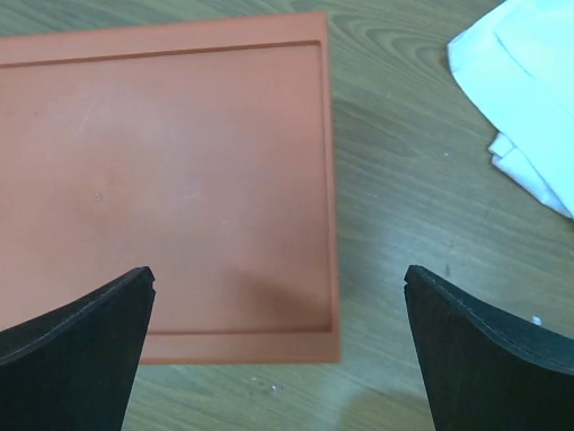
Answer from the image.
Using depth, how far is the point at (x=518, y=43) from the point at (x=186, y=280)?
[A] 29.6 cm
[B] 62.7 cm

[A] 29.6 cm

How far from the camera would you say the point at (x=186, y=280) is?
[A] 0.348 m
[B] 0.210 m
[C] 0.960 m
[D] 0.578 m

[B] 0.210 m

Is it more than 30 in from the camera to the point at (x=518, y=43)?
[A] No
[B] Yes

[A] No

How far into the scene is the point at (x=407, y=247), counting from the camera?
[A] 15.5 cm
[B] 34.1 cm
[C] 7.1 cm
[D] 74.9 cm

[B] 34.1 cm

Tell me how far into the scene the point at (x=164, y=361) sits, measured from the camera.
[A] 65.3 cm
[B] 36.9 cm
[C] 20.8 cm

[C] 20.8 cm

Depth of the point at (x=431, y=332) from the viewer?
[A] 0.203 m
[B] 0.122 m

[B] 0.122 m

